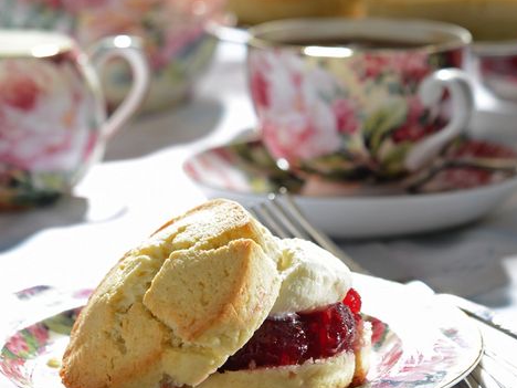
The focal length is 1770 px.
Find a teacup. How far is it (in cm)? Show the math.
Position in the image: (358, 94)
Opposite edges: (252, 94), (471, 94)
Apparent size = 471 − 252 = 219 px
True size ≈ 10.2 cm
Depth = focal length × true size ÷ apparent size = 1770 × 10.2 ÷ 219 = 82.4 cm
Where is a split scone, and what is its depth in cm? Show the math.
Position in the image: (218, 320)
Opposite edges: (72, 333), (359, 306)
Apparent size = √((359 − 72)² + (333 − 306)²) = 288 px
True size ≈ 9.6 cm
Depth = focal length × true size ÷ apparent size = 1770 × 9.6 ÷ 288 = 59.0 cm
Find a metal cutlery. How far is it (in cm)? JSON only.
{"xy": [485, 383], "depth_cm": 62.0}
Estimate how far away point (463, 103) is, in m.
0.821
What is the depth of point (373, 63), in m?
0.818
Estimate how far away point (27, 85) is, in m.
0.835
